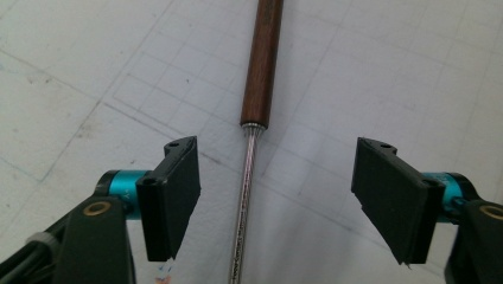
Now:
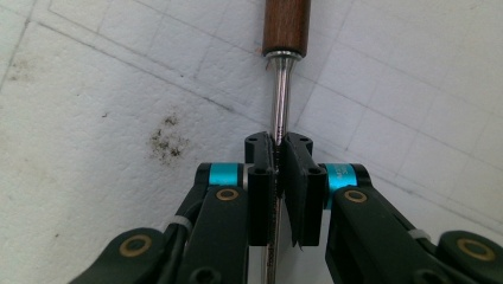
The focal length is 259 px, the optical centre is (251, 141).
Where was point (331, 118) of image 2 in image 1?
[288, 171]
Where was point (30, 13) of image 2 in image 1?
[101, 98]
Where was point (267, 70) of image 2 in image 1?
[245, 137]
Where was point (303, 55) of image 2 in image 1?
[266, 126]
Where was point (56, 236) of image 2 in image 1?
hidden
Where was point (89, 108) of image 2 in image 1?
[123, 157]
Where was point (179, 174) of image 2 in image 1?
hidden
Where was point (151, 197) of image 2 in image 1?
hidden
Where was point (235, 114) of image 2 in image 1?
[221, 165]
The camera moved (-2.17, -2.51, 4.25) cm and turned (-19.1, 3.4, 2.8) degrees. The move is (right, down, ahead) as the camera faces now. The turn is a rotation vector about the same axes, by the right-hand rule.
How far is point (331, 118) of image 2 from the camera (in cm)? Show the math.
In image 1: (288, 171)
Lens distortion: small
Without the rotation = (288, 171) rotated by (19.1, -3.4, -2.8) degrees = (272, 82)
Parallax in x = 272 - 331 = -59 px
Pixels from centre = 272 - 251 = 21 px
Depth = (focal length * move right - pixels from centre * move ahead) / parallax = (259 * (-2.17) - 21 * 4.25) / (-59) = (-562.03 - 89.25) / (-59) = -651.28 / (-59) = 11.0 cm
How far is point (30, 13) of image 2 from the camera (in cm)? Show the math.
In image 1: (101, 98)
Lens distortion: small
Without the rotation = (101, 98) rotated by (19.1, -3.4, -2.8) degrees = (55, 6)
Parallax in x = 55 - 30 = 25 px
Pixels from centre = 55 - 251 = -196 px
Depth = (focal length * move right - pixels from centre * move ahead) / parallax = (259 * (-2.17) - (-196) * 4.25) / 25 = (-562.03 - (-833)) / 25 = 270.97 / 25 = 10.8 cm
